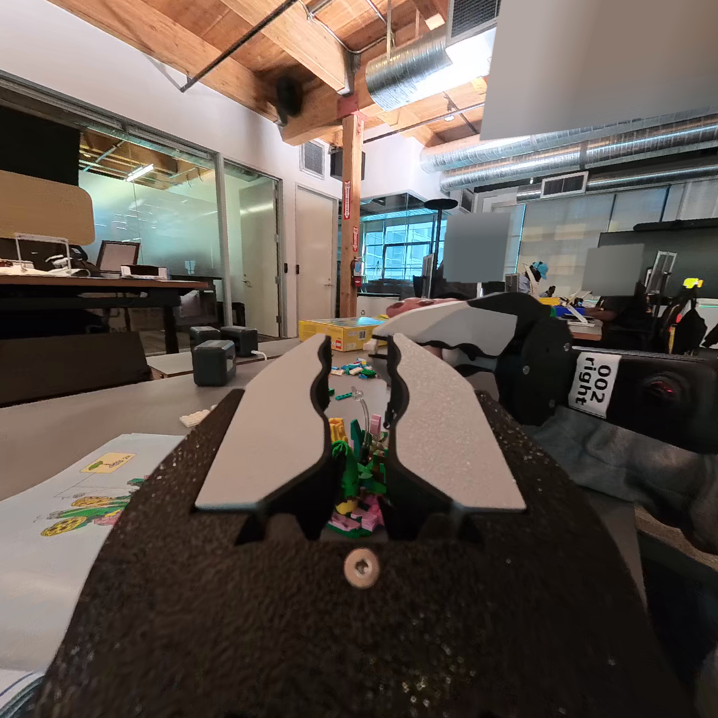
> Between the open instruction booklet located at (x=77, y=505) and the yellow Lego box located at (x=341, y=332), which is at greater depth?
yellow Lego box
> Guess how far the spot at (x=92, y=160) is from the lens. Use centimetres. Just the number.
296.5
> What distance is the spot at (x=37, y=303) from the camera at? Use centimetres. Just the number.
124.0
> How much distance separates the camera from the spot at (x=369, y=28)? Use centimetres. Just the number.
309.2
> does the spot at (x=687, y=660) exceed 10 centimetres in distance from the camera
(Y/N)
Y
